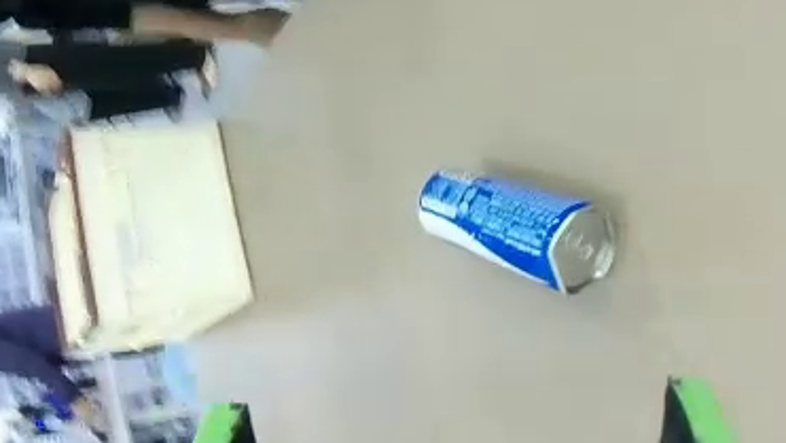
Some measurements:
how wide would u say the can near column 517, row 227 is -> The estimated width of the can near column 517, row 227 is 4.7 cm.
